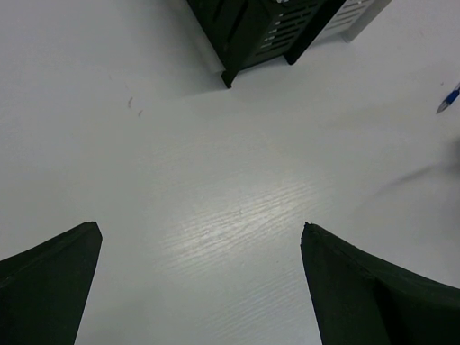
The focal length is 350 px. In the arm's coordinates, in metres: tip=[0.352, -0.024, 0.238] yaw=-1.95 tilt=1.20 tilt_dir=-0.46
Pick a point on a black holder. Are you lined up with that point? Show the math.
Black holder: pixel (255, 17)
Spot straight below the gripper: (159, 276)
Error right in the image: about 0.075 m
Error up in the image: about 0.234 m
Image right, in the arm's axes = (cos(yaw), sin(yaw)) = (cos(-1.95), sin(-1.95)) = (-0.370, -0.929)
Image up, in the arm's axes = (-sin(yaw), cos(yaw)) = (0.929, -0.370)
Move = error right * image right + error up * image up = 0.075 * (-0.370, -0.929) + 0.234 * (0.929, -0.370) = (0.190, -0.156) m
New position = tip + move = (0.352, -0.024) + (0.190, -0.156) = (0.542, -0.180) m
Length of the move = sqrt(0.190^2 + (-0.156)^2) = 0.246 m
Lined up (within 0.02 m)? 0.246 >= 0.02, so no
